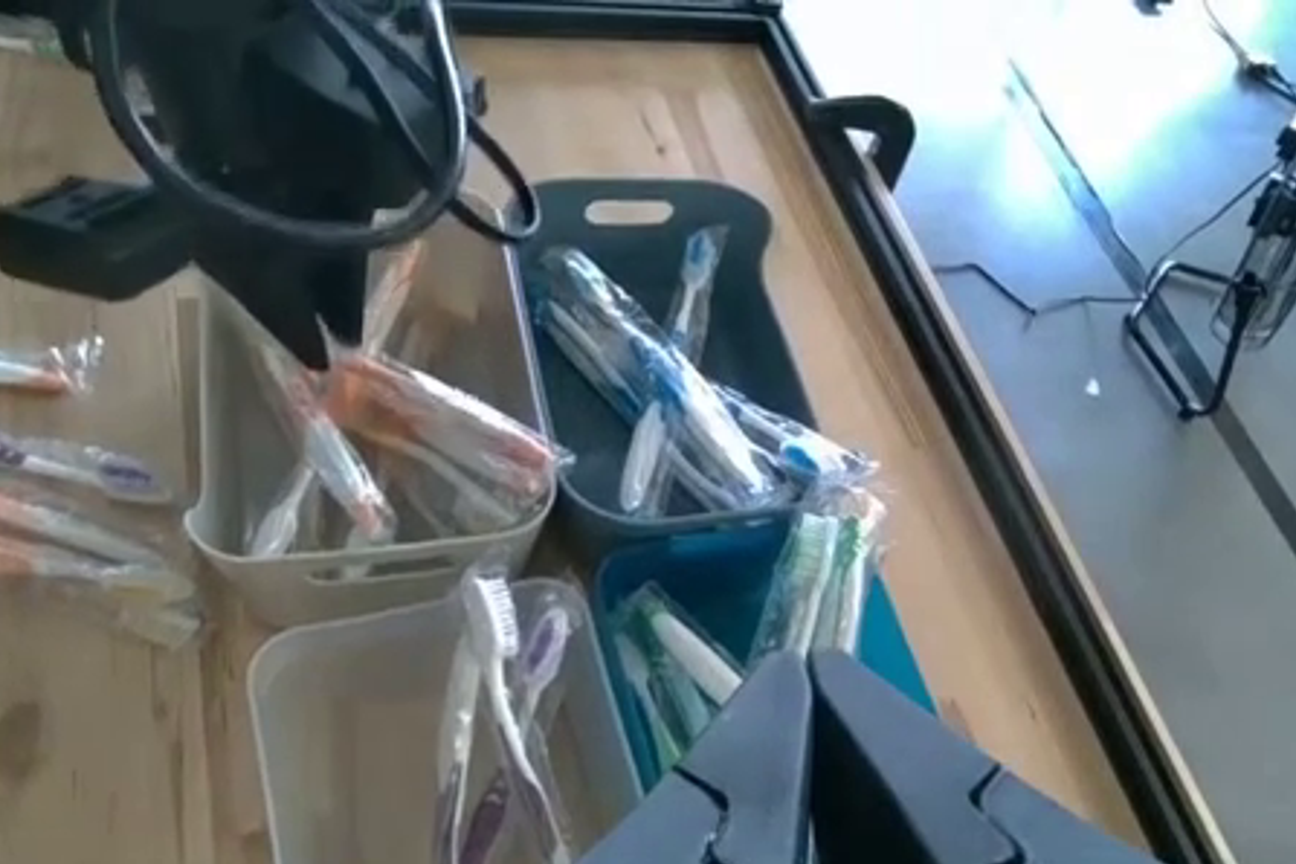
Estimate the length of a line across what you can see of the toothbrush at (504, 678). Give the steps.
Real size ≈ 10.8 cm
Edge pixels: (481, 576), (545, 859)
Size in the image = √((545 - 481)² + (859 - 576)²) = 290 px
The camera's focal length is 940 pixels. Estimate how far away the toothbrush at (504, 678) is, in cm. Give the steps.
Distance = focal length × real size / size in the image = 940 × 10.8 / 290 = 35.0 cm
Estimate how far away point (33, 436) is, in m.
0.422
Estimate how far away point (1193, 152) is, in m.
2.428
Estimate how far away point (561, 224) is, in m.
0.493
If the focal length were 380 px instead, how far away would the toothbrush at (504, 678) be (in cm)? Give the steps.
Distance = focal length × real size / size in the image = 380 × 10.8 / 290 = 14.2 cm
